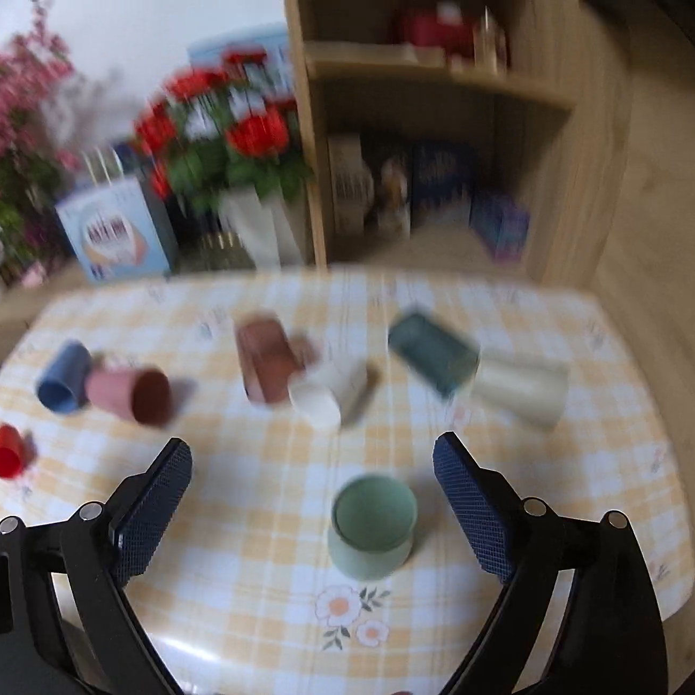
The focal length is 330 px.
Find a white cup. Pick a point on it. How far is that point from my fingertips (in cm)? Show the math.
Where the fingertips would meet: at (312, 446), depth ≈ 12.9 cm
White cup: at (337, 396), depth ≈ 30.6 cm
Ahead = object depth - fingertip depth = 30.6 - 12.9 = 17.7 cm
Right of the fingertips ≈ 2.5 cm
Down from the fingertips ≈ 0.2 cm
Straight-line distance = sqrt(ahead^2 + right^2 + down^2) = sqrt(17.7^2 + 2.5^2 + 0.2^2) = 17.9 cm
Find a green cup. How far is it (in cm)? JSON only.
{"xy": [369, 537], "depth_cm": 16.8}
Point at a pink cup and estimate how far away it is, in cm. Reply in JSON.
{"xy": [132, 394], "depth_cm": 32.6}
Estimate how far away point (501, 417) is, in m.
0.319
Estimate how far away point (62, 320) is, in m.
0.569
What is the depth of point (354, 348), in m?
0.420
